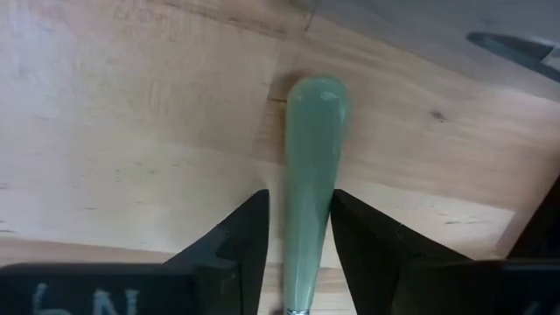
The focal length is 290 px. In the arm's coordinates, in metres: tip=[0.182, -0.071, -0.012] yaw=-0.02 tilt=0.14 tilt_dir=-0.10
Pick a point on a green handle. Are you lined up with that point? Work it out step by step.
Green handle: pixel (318, 97)
Going straight down, the gripper lands at: (306, 203)
Offset right in the image: about 0.000 m
Offset up in the image: about 0.041 m
Image right, in the arm's axes = (cos(yaw), sin(yaw)) = (cos(-0.02), sin(-0.02)) = (1.000, -0.020)
Image up, in the arm's axes = (-sin(yaw), cos(yaw)) = (0.020, 1.000)
Move = offset right * image right + offset up * image up = 0.000 * (1.000, -0.020) + 0.041 * (0.020, 1.000) = (0.001, 0.041) m
Target = tip + move = (0.182, -0.071) + (0.001, 0.041) = (0.183, -0.030) m
Length of the move = sqrt(0.001^2 + 0.041^2) = 0.041 m
Lined up (within 0.02 m)? 0.041 >= 0.02, so no
